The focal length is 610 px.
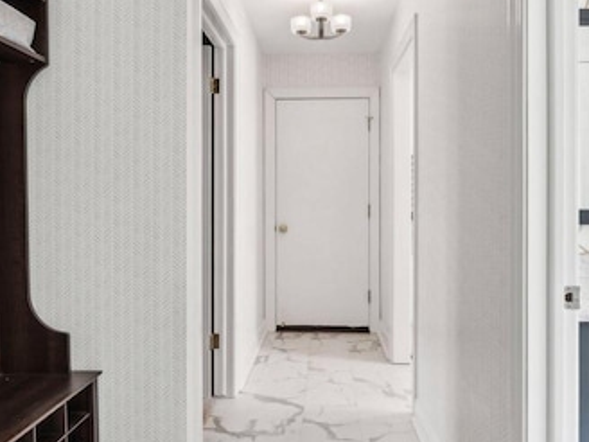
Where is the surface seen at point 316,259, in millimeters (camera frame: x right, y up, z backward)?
(189, -317, -5136)

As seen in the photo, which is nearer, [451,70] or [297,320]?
[451,70]

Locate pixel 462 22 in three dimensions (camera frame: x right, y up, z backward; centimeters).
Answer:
(59, 70, -211)

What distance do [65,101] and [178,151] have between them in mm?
458

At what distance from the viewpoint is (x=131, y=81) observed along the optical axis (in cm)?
223

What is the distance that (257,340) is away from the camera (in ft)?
14.8

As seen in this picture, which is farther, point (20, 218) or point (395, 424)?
point (395, 424)

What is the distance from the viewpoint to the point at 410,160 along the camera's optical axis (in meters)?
4.27

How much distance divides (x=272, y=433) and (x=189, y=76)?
5.79ft

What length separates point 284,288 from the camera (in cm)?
517

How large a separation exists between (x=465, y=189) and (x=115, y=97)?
130cm

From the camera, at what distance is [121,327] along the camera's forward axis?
2.28m

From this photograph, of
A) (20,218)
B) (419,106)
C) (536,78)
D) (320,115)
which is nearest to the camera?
(536,78)

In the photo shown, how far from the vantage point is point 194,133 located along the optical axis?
238 centimetres

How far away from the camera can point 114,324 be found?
7.48 feet

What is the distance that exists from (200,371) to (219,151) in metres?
1.35

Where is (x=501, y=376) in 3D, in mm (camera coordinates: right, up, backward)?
(576, -429, -1711)

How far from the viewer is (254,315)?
14.3 ft

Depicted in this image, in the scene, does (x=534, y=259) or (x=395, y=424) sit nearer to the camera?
(x=534, y=259)

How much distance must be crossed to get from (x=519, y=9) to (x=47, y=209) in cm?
173

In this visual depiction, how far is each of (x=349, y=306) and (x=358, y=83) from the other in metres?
1.85

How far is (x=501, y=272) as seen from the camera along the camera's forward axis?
1682 millimetres

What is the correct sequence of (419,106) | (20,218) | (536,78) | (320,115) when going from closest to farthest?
1. (536,78)
2. (20,218)
3. (419,106)
4. (320,115)
